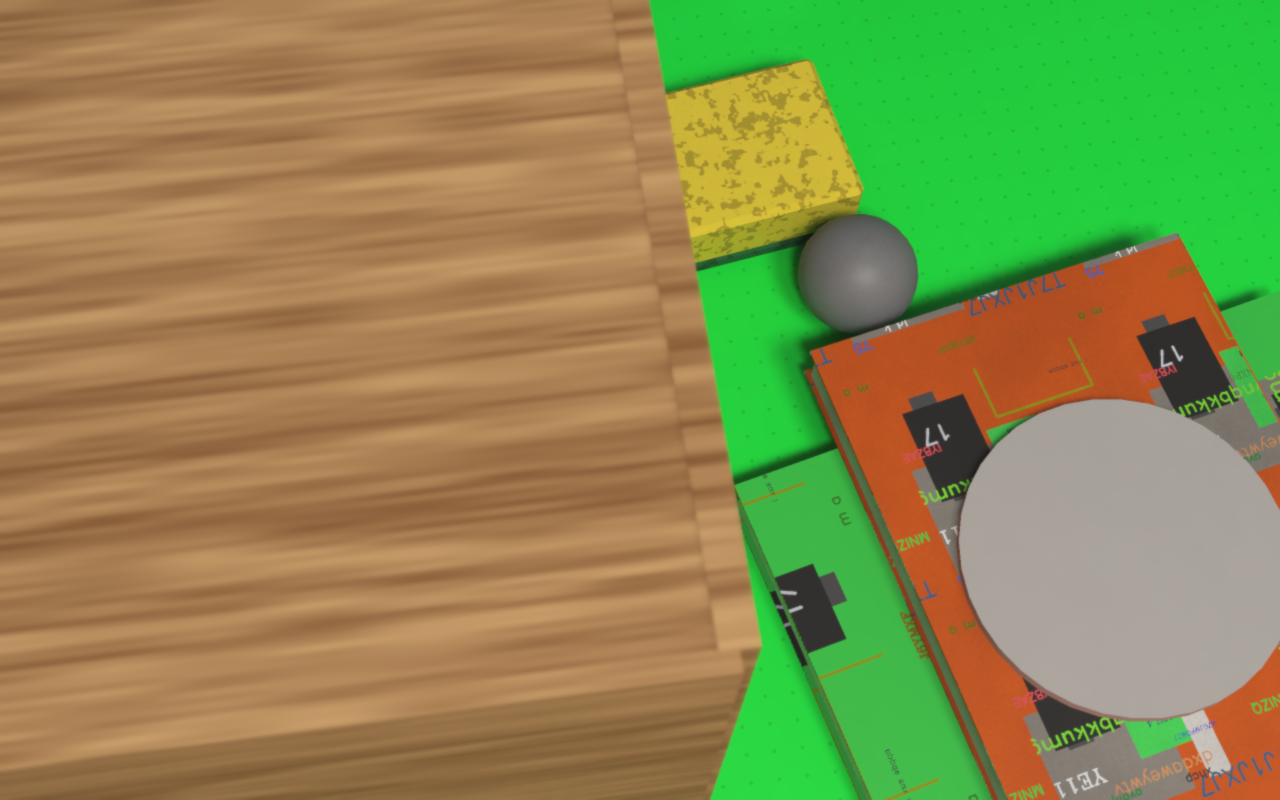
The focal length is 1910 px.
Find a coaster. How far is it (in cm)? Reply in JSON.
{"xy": [1123, 560], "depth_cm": 58.2}
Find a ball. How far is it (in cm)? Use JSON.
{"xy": [858, 273], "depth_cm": 61.6}
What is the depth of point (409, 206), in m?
0.317
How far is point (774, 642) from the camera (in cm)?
60.5
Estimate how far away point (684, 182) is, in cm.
63.7
